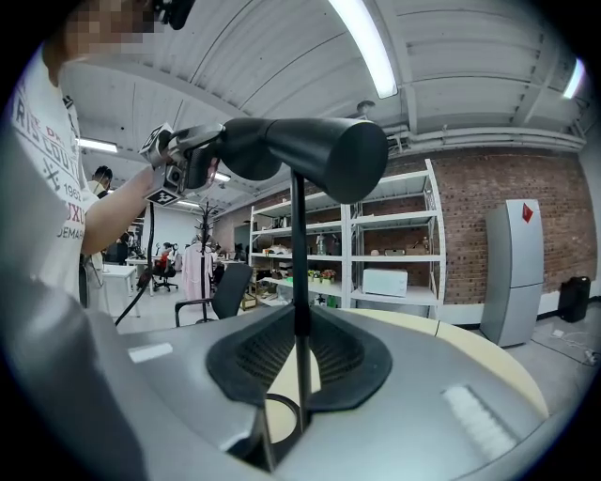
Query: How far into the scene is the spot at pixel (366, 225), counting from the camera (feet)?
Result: 5.8 ft
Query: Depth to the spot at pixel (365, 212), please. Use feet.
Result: 6.8 ft
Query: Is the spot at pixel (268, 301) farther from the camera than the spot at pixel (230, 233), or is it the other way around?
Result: The spot at pixel (230, 233)
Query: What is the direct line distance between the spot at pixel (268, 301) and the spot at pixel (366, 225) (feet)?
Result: 6.7 ft
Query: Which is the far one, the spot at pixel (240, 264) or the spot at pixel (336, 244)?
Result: The spot at pixel (336, 244)
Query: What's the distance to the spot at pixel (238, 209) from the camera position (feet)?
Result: 15.1 ft
